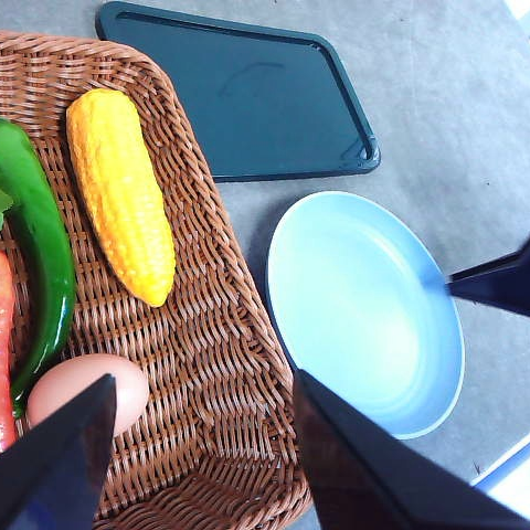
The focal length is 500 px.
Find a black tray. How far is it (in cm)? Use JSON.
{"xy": [267, 94], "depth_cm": 47.2}
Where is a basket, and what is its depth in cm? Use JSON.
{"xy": [209, 458], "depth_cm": 29.8}
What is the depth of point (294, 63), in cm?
51.4
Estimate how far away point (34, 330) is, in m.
0.263
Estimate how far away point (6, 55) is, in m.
0.287
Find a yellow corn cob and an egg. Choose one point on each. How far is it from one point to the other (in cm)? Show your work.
Yellow corn cob: pixel (120, 188), depth ~ 28.8 cm
Egg: pixel (69, 378), depth ~ 24.2 cm
Offset in the image plane ~ 10.0 cm
Depth offset = 28.8 - 24.2 = 4.6 cm
Straight-line distance = sqrt(offset in the image plane**2 + depth offset**2) = sqrt(10.0**2 + 4.6**2) = 11.0 cm
